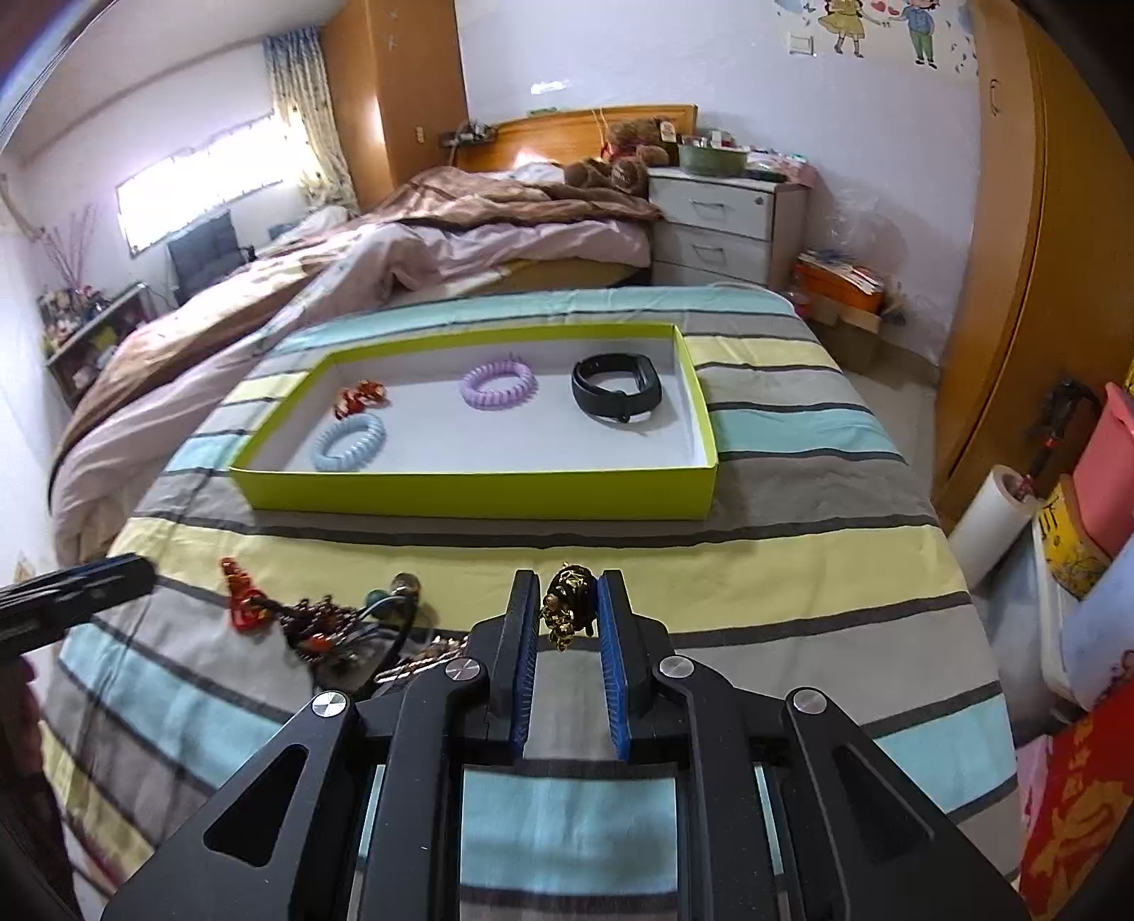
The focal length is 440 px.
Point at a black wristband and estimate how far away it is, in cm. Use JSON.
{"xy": [612, 404], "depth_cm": 25.1}
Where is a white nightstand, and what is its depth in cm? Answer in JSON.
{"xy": [722, 228], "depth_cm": 102.9}
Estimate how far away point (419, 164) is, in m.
1.876
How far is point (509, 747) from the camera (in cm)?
6.2
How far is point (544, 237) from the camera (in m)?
0.967
